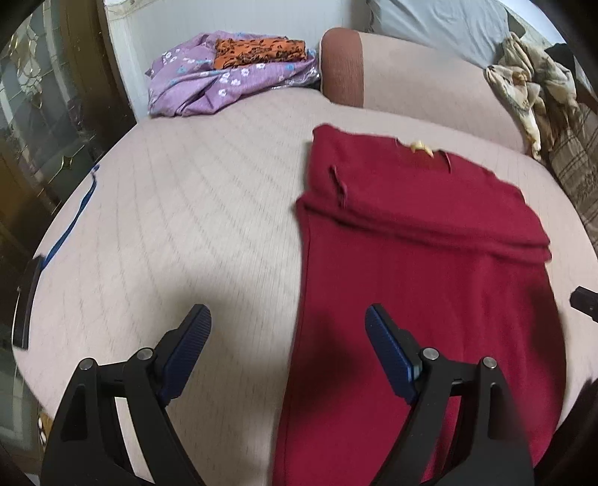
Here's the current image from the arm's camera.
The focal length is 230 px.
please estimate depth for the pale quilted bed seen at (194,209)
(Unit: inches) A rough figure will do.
10

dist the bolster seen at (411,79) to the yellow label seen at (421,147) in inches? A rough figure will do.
11

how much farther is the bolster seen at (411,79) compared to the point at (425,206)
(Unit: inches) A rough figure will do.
8

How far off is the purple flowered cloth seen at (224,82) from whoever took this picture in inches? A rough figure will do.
16

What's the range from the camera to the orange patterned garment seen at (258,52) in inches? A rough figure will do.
19

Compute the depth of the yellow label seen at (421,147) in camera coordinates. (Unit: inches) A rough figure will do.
12

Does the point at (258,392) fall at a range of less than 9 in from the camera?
yes

